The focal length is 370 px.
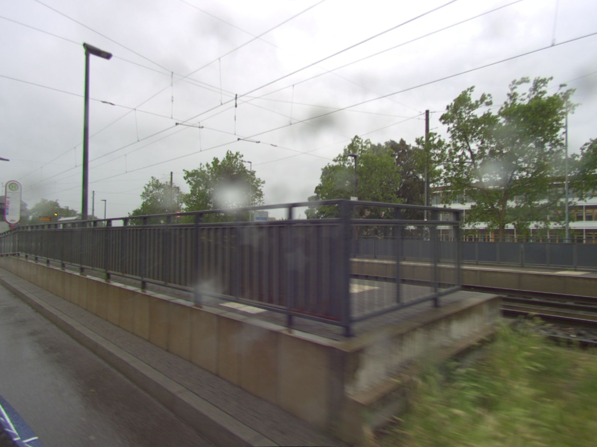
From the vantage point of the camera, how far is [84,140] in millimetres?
7711

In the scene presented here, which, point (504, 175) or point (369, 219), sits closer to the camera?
point (504, 175)

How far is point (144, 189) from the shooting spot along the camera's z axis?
6433 centimetres

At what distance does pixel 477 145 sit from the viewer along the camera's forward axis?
30.1 meters

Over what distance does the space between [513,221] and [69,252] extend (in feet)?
87.9

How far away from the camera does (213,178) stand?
50.9m

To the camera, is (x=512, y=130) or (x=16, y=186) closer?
(x=16, y=186)

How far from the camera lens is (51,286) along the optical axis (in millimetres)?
8021

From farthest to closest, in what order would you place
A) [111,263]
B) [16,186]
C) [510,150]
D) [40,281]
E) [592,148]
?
[510,150], [592,148], [16,186], [40,281], [111,263]

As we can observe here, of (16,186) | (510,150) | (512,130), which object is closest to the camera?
(16,186)

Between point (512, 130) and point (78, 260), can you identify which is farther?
point (512, 130)

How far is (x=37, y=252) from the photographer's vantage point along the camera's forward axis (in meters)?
9.73

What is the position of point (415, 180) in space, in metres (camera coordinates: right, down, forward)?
(12.27, -4.36, 39.21)

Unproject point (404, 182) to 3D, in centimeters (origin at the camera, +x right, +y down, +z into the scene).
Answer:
(1078, -407, 3786)

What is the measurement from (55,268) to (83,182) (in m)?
1.88

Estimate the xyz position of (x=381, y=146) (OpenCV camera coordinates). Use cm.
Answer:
(912, -819, 4100)

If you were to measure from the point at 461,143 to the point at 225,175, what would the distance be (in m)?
33.8

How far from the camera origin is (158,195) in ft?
215

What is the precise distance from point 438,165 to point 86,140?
25.3m

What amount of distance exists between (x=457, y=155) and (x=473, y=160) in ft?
7.72

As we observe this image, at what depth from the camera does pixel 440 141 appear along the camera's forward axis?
26285 millimetres

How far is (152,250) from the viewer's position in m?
4.71

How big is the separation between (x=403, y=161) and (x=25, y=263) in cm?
3569
